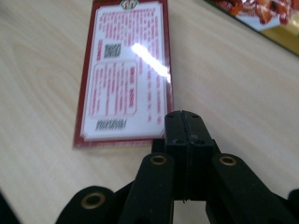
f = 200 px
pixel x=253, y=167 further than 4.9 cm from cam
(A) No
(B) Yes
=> B
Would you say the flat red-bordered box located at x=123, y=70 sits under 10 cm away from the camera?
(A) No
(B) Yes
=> A
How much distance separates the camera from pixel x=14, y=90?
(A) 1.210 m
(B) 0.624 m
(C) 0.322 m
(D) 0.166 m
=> D
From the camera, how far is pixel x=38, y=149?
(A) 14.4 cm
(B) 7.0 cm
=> A
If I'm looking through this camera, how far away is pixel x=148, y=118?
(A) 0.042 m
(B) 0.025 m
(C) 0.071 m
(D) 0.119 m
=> D
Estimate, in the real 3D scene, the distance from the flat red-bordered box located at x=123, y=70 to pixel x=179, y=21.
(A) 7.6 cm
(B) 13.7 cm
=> A
